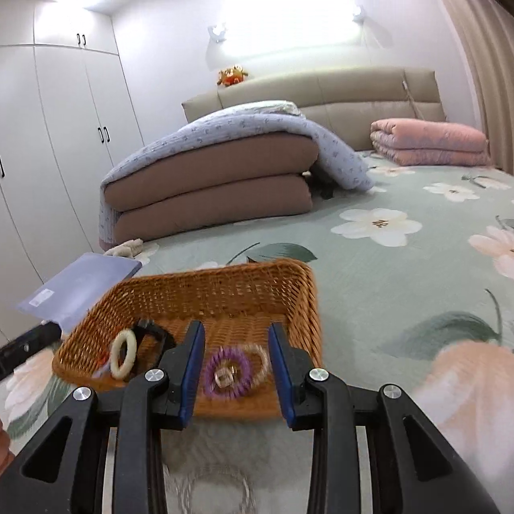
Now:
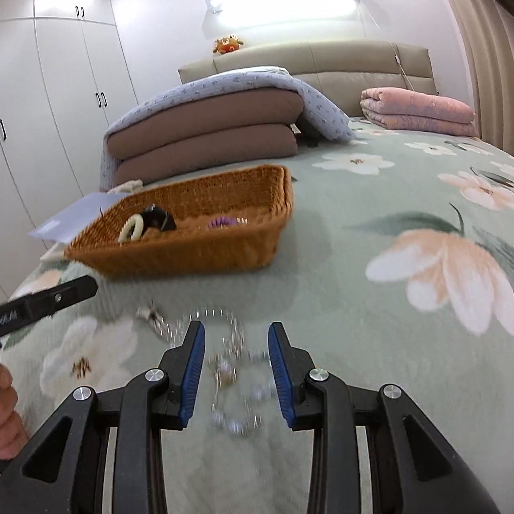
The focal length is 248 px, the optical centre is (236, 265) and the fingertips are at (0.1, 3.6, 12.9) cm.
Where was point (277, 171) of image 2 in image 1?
[297, 273]
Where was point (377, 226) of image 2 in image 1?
[411, 346]
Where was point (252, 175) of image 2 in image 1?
[266, 274]
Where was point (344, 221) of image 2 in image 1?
[375, 335]
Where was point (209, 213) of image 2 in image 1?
[215, 316]
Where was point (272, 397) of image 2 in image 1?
out of view
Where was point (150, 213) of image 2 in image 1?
[144, 329]
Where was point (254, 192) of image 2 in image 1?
[269, 295]
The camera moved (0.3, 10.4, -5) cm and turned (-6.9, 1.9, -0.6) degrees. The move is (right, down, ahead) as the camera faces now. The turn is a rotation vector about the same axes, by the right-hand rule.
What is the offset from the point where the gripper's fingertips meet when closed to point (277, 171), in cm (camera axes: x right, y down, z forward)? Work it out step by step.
Same point in image 1: (297, 273)
Lens distortion: too large to triangulate
Depth by eye ~ 31.6 cm
Right of the camera ~ 5.5 cm
Down from the camera ~ -12.8 cm
Offset = (right, down, depth) - fingertips = (5.5, -12.8, 31.6) - (0.1, 3.6, 12.9) = (5.4, -16.4, 18.7) cm
Between the fingers? no
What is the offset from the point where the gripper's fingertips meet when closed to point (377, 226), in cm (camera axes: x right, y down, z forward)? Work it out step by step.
Same point in image 1: (411, 346)
Lens distortion: too large to triangulate
Depth by eye ~ 26.1 cm
Right of the camera ~ 16.9 cm
Down from the camera ~ -4.7 cm
Offset = (right, down, depth) - fingertips = (16.9, -4.7, 26.1) - (0.1, 3.6, 12.9) = (16.8, -8.3, 13.2) cm
Between the fingers? no
